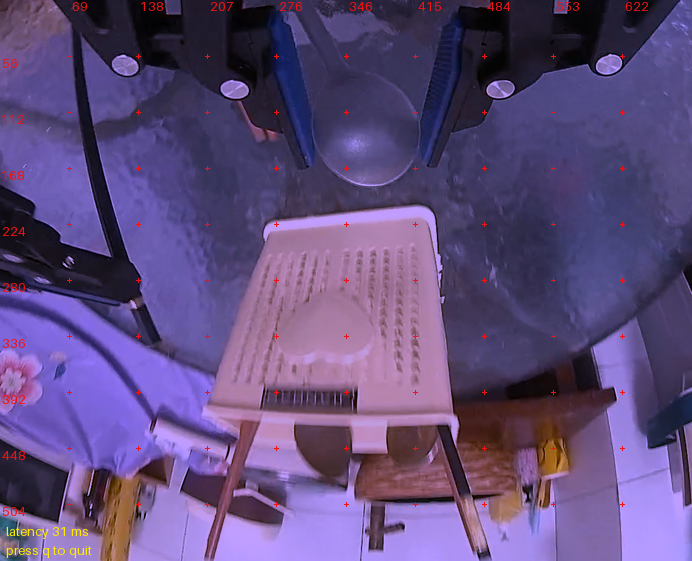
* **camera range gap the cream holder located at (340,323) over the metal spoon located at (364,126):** 0.095 metres.
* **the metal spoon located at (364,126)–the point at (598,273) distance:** 0.306 metres.
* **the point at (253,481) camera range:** 0.764 metres.
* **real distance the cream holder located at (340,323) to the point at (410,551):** 1.049 metres.
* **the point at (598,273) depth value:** 0.304 metres.
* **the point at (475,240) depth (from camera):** 0.289 metres.
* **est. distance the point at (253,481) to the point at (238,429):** 0.663 metres.
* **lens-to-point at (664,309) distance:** 0.650 metres.
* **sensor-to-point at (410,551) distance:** 0.882 metres.
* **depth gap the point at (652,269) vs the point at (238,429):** 0.057 metres.
